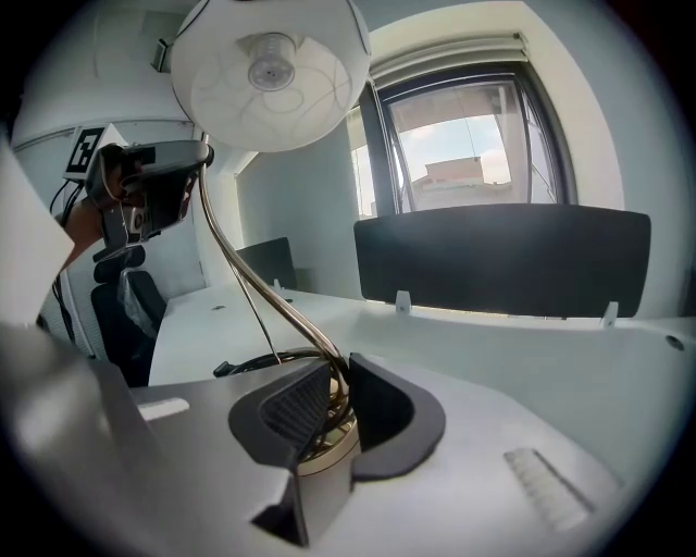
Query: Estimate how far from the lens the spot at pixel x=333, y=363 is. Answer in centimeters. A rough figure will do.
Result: The camera is 10 cm from the spot at pixel x=333, y=363.
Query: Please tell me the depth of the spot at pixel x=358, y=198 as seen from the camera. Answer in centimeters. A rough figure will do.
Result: 63 cm.
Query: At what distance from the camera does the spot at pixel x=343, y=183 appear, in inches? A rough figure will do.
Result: The camera is 25 in from the spot at pixel x=343, y=183.
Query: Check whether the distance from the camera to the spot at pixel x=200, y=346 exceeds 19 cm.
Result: yes
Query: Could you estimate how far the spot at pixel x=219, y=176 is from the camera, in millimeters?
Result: That's 1114 mm.
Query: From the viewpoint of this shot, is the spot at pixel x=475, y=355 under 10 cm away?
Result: no
